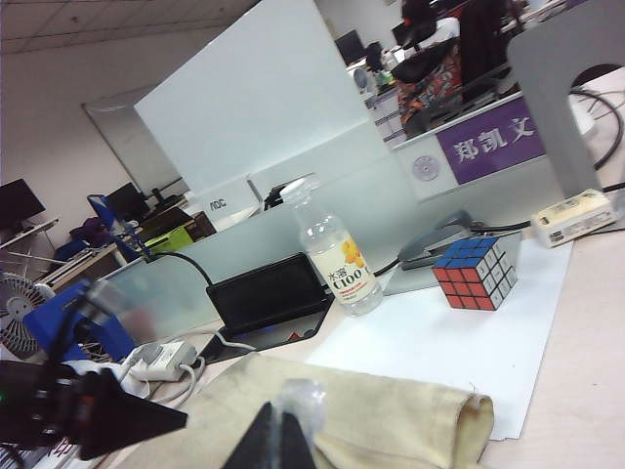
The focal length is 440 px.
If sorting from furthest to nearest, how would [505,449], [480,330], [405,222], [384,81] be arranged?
[384,81]
[405,222]
[480,330]
[505,449]

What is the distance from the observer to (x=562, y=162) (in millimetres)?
541

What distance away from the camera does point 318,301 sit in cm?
72.4

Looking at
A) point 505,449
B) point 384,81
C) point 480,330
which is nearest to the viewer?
point 505,449

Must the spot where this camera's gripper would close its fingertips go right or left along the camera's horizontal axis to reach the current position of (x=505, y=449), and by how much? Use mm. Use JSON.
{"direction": "right", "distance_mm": 146}

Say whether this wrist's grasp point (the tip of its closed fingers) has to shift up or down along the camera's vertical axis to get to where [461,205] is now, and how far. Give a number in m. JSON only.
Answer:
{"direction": "up", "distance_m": 0.075}

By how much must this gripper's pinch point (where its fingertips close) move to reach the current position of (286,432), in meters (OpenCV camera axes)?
(0.003, 0.001, -0.011)

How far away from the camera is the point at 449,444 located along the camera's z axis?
1.086ft

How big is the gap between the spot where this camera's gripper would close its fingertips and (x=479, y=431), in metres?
0.30

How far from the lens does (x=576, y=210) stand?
0.50 metres

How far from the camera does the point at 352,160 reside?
2.598 ft

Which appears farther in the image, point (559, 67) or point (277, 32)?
point (277, 32)

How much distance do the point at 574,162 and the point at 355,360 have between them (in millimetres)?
351

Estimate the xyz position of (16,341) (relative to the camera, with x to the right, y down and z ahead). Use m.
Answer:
(-0.598, 0.214, 0.881)

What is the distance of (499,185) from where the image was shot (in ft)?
1.93

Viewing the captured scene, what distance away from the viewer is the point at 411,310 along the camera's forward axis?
1.829ft

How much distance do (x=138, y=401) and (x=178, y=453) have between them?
0.564ft

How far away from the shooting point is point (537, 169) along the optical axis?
0.56 meters

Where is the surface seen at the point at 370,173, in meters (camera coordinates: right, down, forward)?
(0.076, -0.087, 0.643)

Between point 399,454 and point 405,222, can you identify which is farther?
point 405,222

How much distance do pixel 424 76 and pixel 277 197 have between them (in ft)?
7.62

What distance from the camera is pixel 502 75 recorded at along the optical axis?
79.0 cm

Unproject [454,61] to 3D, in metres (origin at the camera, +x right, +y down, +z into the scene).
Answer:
(0.848, -1.070, 2.774)

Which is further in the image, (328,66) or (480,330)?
(328,66)

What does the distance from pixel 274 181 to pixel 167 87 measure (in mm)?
307

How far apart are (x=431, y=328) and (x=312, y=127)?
0.45m

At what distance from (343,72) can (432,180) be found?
24.5 centimetres
